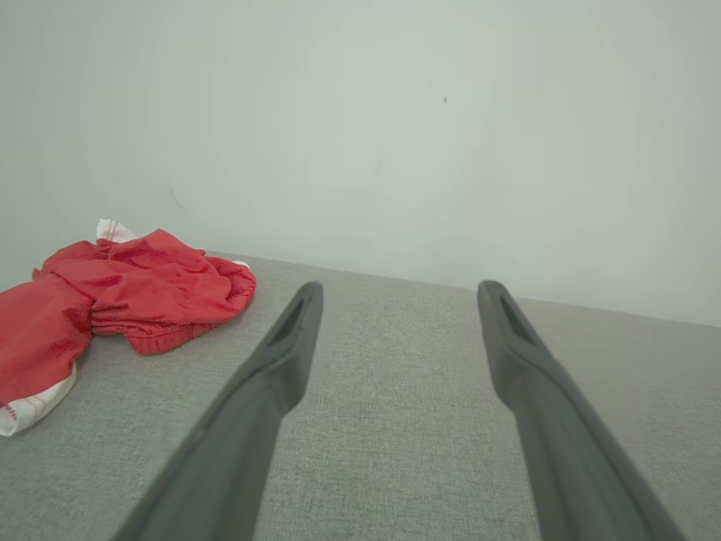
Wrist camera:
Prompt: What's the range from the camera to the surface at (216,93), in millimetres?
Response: 594mm.

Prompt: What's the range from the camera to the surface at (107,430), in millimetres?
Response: 242mm.

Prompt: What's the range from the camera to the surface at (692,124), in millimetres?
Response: 569mm.

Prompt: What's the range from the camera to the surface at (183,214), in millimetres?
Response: 662mm.

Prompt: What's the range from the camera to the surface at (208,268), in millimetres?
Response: 381mm.

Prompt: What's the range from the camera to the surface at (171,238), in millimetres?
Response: 414mm.

